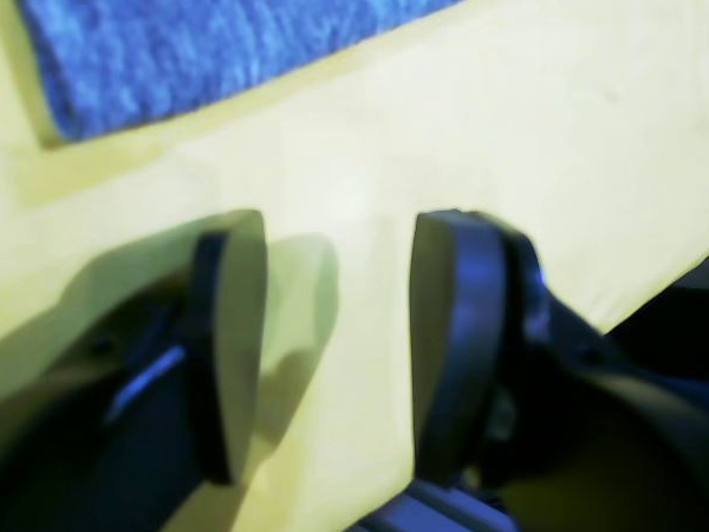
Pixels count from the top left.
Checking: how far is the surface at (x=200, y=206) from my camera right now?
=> about 4.3 in
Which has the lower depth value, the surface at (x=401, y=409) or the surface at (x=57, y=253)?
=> the surface at (x=57, y=253)
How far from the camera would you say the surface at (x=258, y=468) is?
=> about 5.2 in
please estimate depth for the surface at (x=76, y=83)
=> about 3.4 in
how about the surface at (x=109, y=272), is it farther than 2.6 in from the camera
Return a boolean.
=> true
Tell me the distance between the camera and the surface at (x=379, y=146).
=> about 5.4 in
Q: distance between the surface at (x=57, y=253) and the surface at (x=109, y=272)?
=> about 0.3 in
